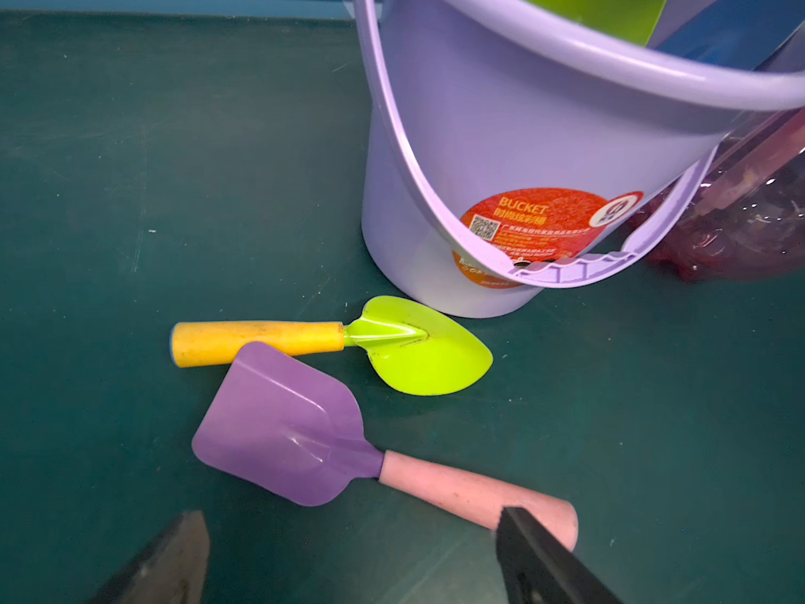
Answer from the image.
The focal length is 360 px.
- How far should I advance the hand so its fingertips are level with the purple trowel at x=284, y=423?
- about 9.2 centimetres
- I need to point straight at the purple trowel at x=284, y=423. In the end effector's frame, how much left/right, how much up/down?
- 3.8 centimetres left, 5.7 centimetres down
